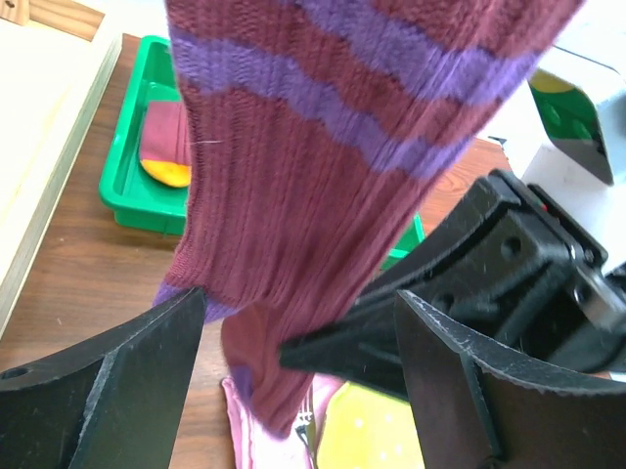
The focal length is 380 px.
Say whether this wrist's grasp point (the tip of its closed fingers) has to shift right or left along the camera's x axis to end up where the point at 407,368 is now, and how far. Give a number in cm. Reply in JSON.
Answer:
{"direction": "right", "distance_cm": 3.8}

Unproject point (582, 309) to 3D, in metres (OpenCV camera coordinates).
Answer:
(0.087, 0.024, 0.124)

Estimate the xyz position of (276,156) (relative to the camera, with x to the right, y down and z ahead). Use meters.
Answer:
(-0.013, -0.024, 0.111)

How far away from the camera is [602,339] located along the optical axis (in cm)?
14.5

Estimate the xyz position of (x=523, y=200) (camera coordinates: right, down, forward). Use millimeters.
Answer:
(78, -14, 145)

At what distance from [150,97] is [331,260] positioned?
442 mm

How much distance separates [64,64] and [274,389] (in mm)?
458

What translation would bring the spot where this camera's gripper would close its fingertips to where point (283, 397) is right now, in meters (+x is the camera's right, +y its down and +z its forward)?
(-0.011, 0.060, 0.053)

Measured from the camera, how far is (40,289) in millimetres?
325

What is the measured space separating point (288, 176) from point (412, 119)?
4.0cm

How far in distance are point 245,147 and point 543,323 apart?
12.4 cm

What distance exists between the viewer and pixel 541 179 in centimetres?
15.6

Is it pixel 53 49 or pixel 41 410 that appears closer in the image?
pixel 41 410

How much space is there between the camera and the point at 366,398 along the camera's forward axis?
0.40 meters

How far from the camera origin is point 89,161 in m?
0.40

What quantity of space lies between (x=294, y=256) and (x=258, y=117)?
5.5 cm

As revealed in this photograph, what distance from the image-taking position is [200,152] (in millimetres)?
107

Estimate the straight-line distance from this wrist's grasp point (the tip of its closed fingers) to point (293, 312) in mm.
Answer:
15

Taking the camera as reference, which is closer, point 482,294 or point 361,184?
point 361,184

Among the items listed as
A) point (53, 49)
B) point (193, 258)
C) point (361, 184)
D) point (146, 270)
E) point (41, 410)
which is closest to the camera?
point (41, 410)

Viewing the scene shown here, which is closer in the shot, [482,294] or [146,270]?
[482,294]

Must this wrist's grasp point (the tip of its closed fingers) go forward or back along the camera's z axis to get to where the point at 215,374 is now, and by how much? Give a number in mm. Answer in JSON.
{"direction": "forward", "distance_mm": 209}

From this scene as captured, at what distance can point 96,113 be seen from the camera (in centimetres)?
43.3

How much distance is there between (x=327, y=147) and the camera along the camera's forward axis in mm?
109

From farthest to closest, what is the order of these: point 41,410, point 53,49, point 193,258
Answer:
point 53,49 > point 193,258 > point 41,410

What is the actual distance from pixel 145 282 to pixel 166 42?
293 millimetres

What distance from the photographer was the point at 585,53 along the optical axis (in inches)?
4.66
